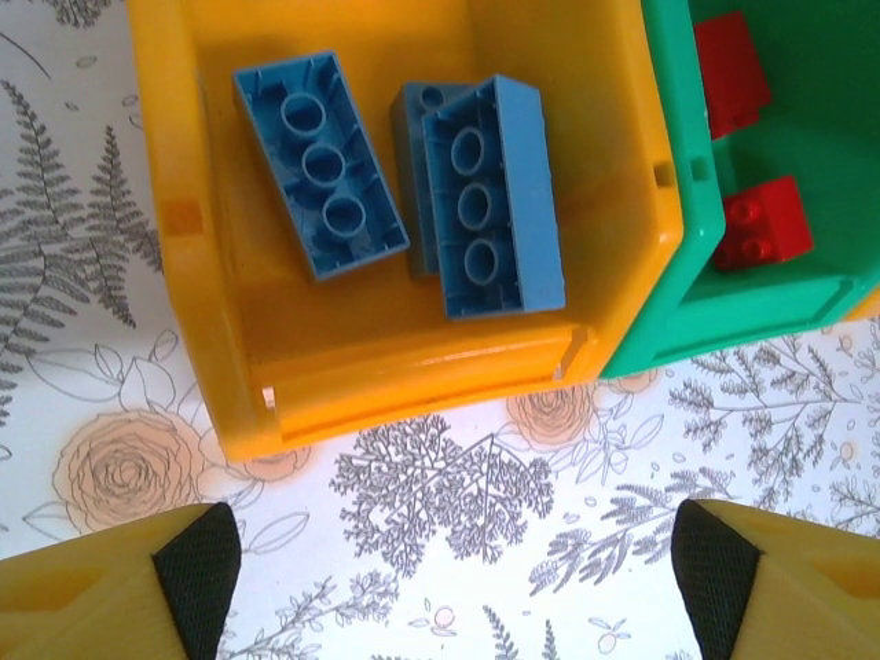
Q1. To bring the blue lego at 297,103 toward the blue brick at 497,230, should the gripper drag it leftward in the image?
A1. No.

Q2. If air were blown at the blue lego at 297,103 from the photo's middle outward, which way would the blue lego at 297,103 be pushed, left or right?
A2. Left.

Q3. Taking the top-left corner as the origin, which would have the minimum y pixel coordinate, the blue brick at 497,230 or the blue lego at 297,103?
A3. The blue lego.

